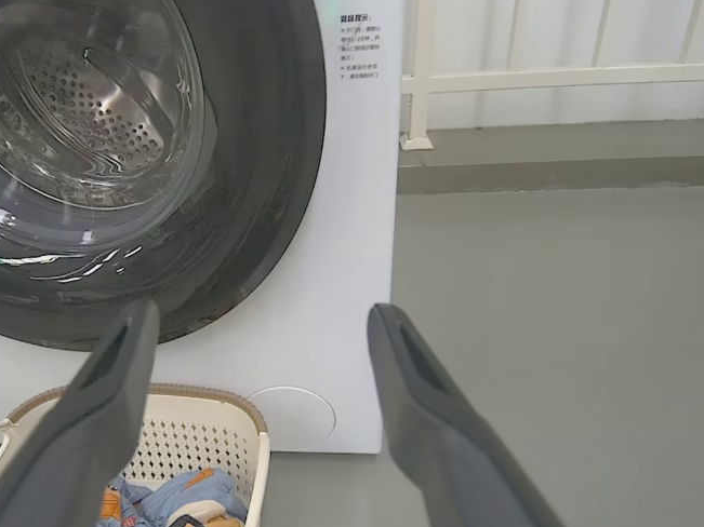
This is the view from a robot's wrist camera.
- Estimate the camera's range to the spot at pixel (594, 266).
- about 982 millimetres
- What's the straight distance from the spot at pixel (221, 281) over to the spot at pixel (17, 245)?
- about 201 millimetres
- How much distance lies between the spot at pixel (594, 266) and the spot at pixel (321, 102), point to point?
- about 742 millimetres
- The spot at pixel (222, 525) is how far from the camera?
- about 461 millimetres
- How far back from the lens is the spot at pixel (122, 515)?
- about 493 millimetres
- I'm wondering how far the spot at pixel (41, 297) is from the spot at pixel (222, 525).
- about 258 millimetres
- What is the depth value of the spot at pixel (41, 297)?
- about 447 millimetres
